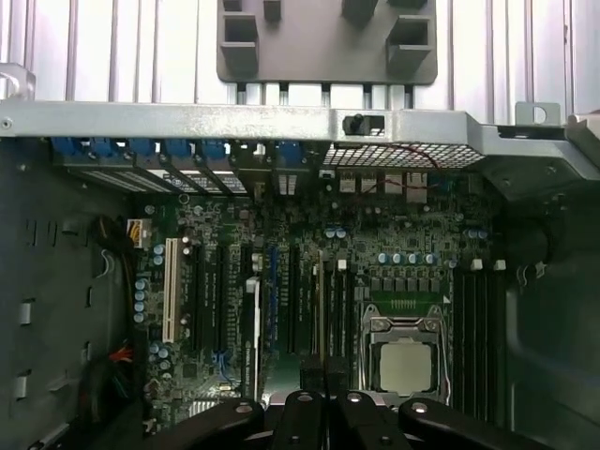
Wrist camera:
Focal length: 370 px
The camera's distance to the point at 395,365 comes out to 12 inches.
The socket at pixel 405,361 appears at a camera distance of 12 inches.
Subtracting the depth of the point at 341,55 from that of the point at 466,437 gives -10 inches.
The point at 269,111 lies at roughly 7 inches from the camera.
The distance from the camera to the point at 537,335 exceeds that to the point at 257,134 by 4 inches.
